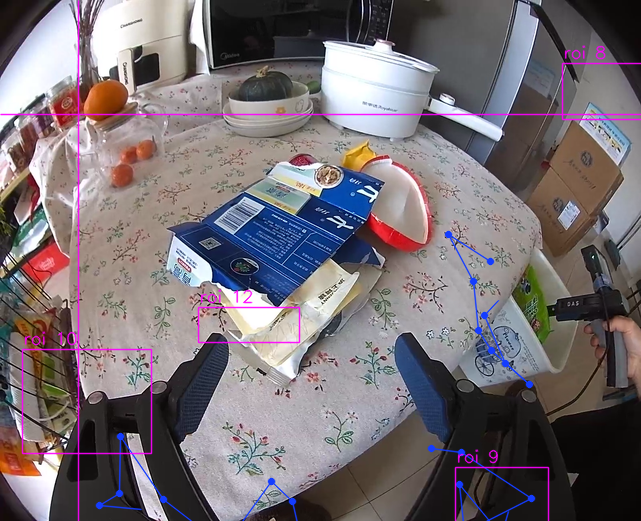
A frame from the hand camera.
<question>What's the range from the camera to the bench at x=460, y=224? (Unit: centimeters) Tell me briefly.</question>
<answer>It's roughly 30.5 cm from the lens.</answer>
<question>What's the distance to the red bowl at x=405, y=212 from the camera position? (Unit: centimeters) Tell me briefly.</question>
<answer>That's 25.9 cm.</answer>
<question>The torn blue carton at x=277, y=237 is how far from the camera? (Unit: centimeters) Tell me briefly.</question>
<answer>Close to 21.1 cm.</answer>
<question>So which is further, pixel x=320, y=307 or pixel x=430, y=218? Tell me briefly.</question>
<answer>Pixel x=430, y=218, I'd say.</answer>
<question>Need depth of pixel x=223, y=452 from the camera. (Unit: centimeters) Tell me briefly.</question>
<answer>Approximately 14.4 cm.</answer>
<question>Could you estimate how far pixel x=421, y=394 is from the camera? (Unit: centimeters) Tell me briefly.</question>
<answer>Pixel x=421, y=394 sits about 7.8 cm away.</answer>
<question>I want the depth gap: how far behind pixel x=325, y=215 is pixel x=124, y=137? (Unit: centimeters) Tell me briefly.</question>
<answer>That's about 4.2 cm.</answer>
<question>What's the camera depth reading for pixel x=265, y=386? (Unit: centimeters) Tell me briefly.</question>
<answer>That's 18.0 cm.</answer>
